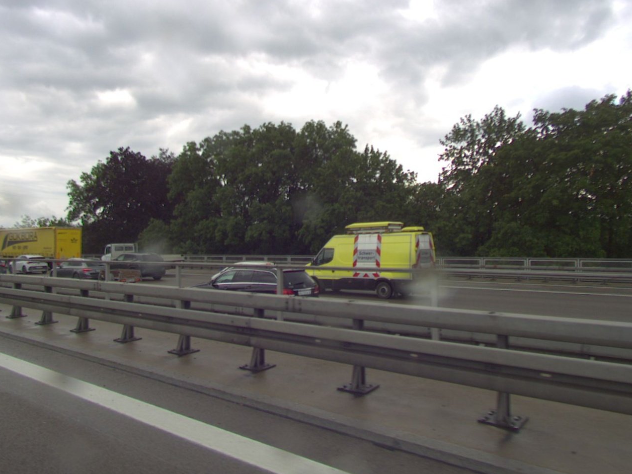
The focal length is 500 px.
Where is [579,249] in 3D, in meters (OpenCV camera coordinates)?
(19.08, 0.87, 37.43)

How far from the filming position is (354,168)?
46.0 meters

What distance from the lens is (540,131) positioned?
40.0 metres

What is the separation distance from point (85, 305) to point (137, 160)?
202 feet

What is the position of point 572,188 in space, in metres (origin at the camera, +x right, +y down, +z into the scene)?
(19.63, -3.60, 39.50)

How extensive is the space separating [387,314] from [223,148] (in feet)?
169

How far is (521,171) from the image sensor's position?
4895cm

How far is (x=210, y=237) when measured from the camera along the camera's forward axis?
52.4 m

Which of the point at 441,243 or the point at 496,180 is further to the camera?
the point at 496,180

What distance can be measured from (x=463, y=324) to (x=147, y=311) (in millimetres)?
8118

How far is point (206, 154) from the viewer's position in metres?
57.0

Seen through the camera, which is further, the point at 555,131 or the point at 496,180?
the point at 496,180

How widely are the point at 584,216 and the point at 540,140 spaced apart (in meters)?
6.55

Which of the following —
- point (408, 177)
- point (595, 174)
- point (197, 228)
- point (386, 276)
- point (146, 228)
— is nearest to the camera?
point (386, 276)

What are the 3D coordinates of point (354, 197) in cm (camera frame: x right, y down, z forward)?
(320, -330, 4236)

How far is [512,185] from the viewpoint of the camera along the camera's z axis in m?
43.3

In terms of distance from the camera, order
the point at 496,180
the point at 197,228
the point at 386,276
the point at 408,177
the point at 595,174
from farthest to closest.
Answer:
the point at 197,228 > the point at 408,177 > the point at 496,180 > the point at 595,174 > the point at 386,276

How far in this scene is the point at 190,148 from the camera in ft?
196

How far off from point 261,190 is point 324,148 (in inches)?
458

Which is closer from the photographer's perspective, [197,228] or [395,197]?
[395,197]

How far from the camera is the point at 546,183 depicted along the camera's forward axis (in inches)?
1513

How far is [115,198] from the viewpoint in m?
69.5

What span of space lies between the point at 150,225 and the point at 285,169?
91.5 ft
